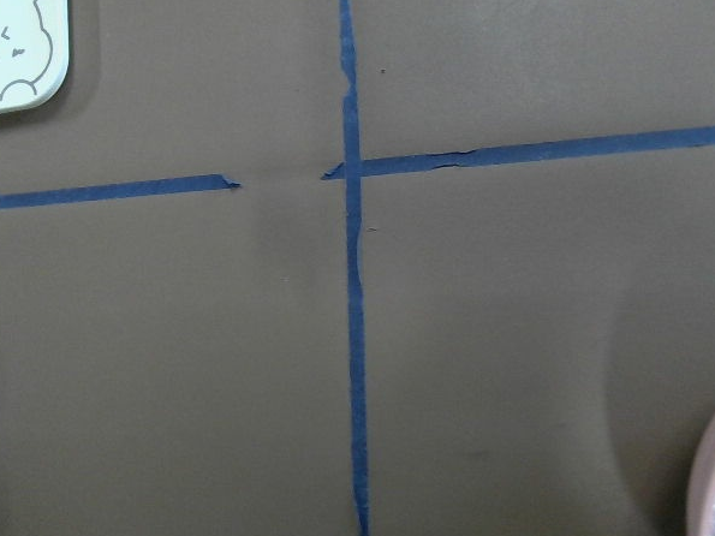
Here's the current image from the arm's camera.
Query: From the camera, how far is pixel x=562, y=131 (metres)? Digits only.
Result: 0.313
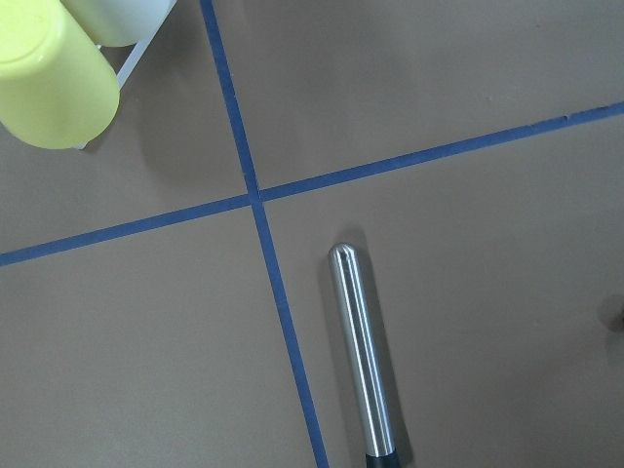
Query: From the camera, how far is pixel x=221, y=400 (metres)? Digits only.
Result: 0.381
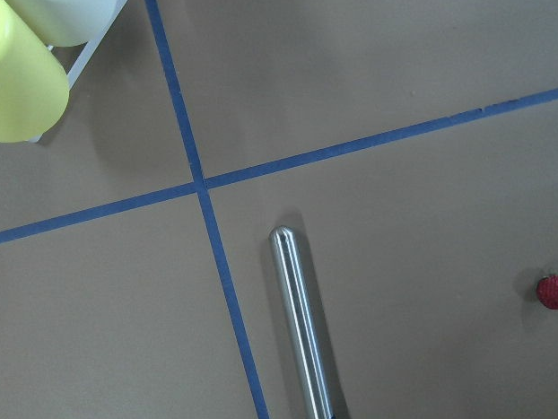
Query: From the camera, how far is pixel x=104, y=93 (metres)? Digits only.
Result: 0.363
